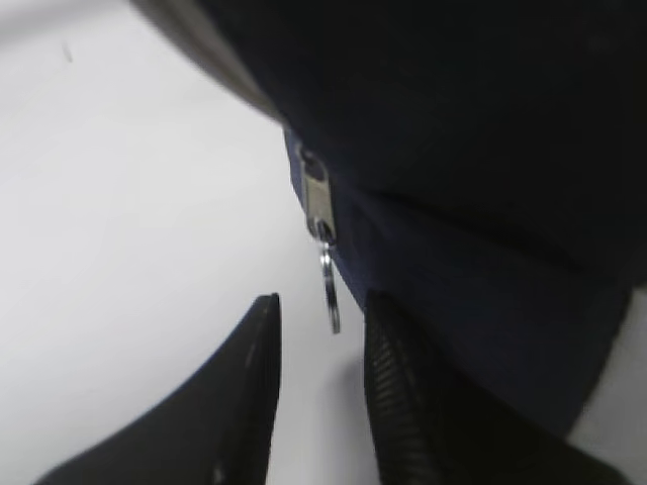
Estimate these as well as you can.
the depth at the point at column 174, row 62?
Options: 15.4 cm | 31.9 cm | 22.2 cm
31.9 cm

Say the depth of the point at column 627, row 332.
Options: 7.8 cm | 16.4 cm | 1.8 cm | 3.7 cm
16.4 cm

How far from the camera would you say the point at column 58, row 97 is?
Options: 18.2 cm | 30.9 cm | 10.8 cm | 52.3 cm
30.9 cm

Which is farther from the spot the photo was taken from, the point at column 307, row 464 or the point at column 260, row 221?
Options: the point at column 307, row 464 | the point at column 260, row 221
the point at column 260, row 221

